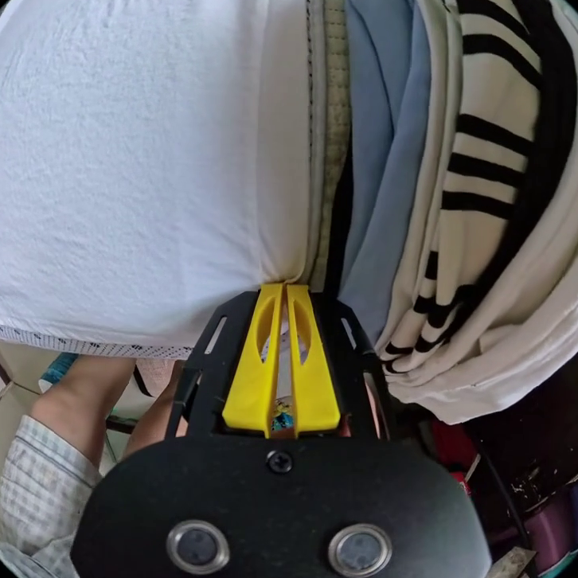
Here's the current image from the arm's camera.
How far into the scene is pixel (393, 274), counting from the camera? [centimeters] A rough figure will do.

About 15 cm.

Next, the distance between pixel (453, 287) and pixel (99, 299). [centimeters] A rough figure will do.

About 27 cm.

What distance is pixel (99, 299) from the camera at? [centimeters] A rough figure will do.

About 15 cm.

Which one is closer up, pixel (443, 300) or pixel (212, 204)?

Pixel (443, 300).

